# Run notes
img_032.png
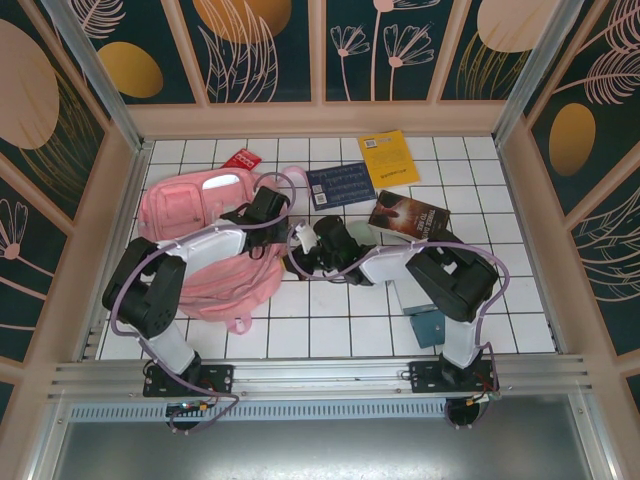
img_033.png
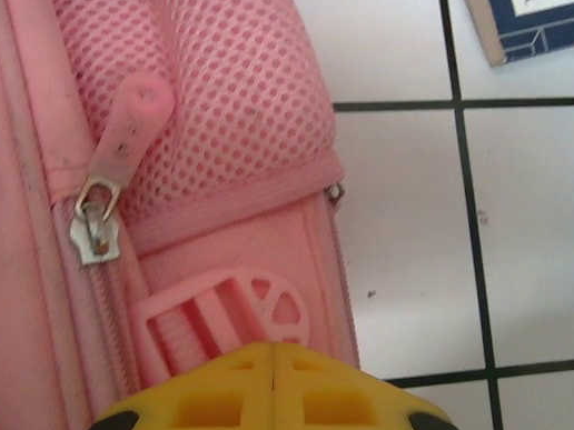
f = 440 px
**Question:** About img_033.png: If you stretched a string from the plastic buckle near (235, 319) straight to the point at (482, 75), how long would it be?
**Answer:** around 14.2 cm

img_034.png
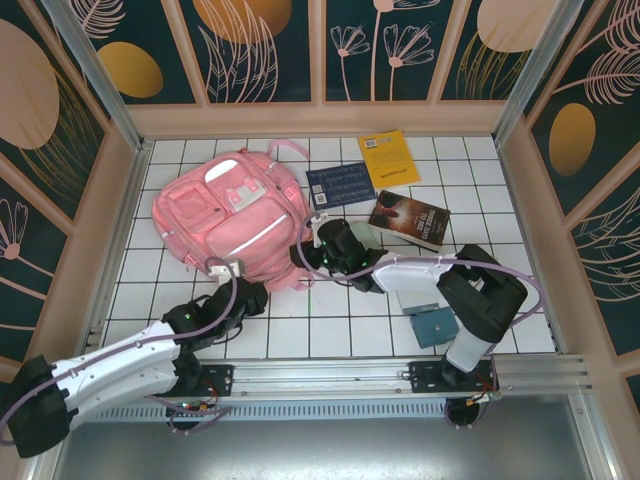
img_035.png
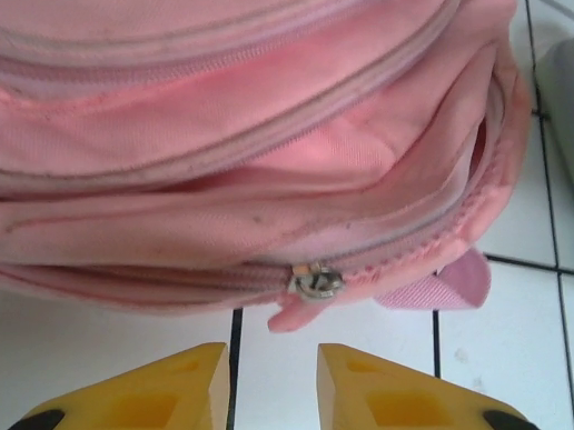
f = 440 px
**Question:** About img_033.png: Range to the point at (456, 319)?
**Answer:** around 16.2 cm

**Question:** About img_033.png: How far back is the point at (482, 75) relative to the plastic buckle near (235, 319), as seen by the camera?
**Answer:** around 8.2 cm

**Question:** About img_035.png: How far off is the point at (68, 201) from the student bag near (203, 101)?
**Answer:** around 4.7 cm

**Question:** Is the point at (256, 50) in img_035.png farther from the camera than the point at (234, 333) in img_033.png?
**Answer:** yes

